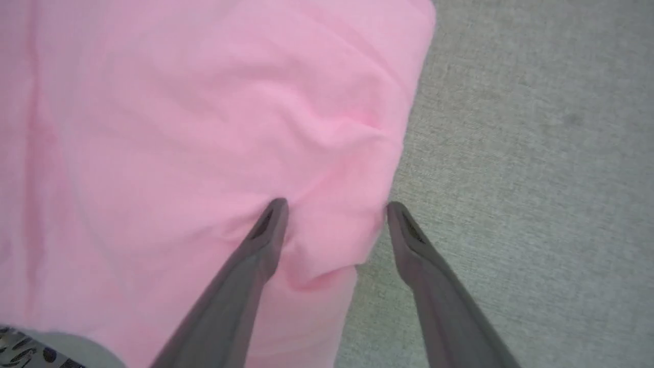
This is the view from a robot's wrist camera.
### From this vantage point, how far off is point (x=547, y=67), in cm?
I'd estimate 12.0 cm.

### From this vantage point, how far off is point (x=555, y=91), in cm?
I'd estimate 11.9 cm.

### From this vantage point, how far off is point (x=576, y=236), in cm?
I'd estimate 11.3 cm.

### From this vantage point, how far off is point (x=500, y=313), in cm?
I'd estimate 11.3 cm.

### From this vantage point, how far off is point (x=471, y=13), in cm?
I'd estimate 12.5 cm.

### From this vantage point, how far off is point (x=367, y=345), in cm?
I'd estimate 11.7 cm.

